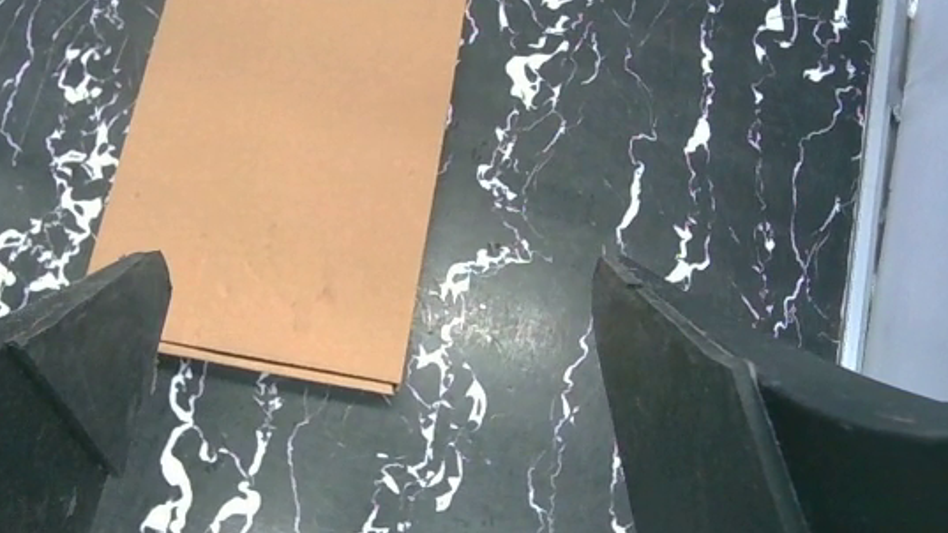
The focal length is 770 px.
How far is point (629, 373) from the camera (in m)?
0.12
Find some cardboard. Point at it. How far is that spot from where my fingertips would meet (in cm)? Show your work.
Where the fingertips would meet: at (374, 271), depth ≈ 14.9 cm
Cardboard: at (285, 133), depth ≈ 44.8 cm
Forward = object depth - fingertip depth = 44.8 - 14.9 = 29.9 cm
Right of the fingertips ≈ -6.8 cm
Down from the fingertips ≈ -4.5 cm
Distance = √(forward² + right² + down²) = √(29.9² + (-6.8)² + (-4.5)²) = 31.0 cm
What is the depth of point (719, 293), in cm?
49.3
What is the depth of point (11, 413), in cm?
9.0
